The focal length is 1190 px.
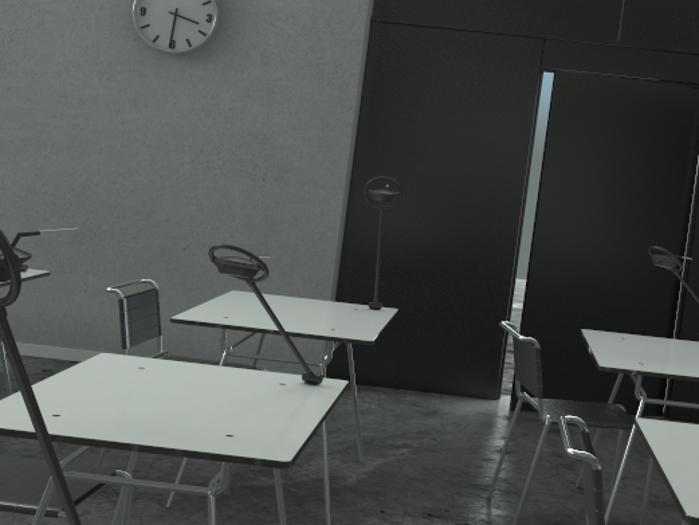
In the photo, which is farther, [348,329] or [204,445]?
[348,329]

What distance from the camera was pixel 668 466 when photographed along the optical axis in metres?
2.69

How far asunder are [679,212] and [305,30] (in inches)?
88.1

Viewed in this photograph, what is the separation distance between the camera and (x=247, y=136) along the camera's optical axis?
632 centimetres

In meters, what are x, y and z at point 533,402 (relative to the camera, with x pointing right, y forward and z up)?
(0.68, 4.41, -0.52)

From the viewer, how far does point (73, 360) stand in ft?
21.5

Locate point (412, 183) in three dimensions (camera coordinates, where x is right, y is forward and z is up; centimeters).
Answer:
(34, 645, 43)

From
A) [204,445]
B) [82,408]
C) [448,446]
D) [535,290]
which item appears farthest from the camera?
[535,290]

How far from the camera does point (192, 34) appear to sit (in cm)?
625

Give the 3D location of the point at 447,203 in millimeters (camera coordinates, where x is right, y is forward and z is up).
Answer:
(532, 6435, 320)

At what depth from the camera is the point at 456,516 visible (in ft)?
14.4

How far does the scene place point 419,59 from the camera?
252 inches

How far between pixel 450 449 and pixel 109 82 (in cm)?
268

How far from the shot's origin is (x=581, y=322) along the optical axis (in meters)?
6.29

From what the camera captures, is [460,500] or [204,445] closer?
[204,445]

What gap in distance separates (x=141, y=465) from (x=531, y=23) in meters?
3.14

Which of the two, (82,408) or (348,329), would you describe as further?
(348,329)

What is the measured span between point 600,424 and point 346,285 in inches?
99.6

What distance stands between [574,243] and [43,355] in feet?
9.49

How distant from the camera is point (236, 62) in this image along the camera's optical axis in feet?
20.7

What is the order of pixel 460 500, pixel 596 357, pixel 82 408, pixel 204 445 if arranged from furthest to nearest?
pixel 460 500 > pixel 596 357 > pixel 82 408 > pixel 204 445

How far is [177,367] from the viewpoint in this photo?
331 cm

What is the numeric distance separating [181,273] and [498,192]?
1.74m
